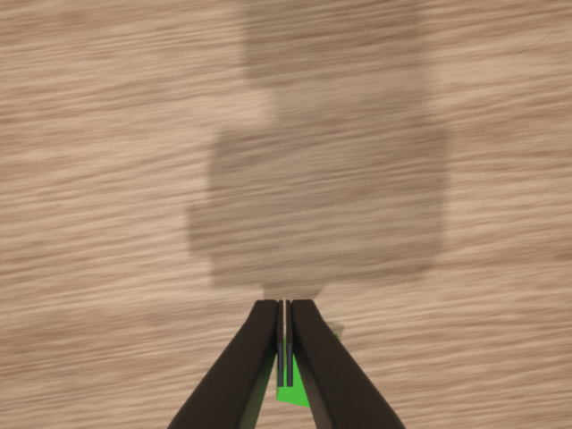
The spot at pixel (395, 39) appears at a camera distance of 164 mm.
The spot at pixel (473, 342) appears at a camera distance of 187 mm.
The spot at pixel (494, 325) appears at a camera distance of 186 mm.
The spot at pixel (353, 291) appears at a camera distance of 181 mm.
The spot at pixel (77, 382) appears at a camera distance of 183 mm.
The spot at pixel (78, 67) appears at a camera distance of 162 mm.
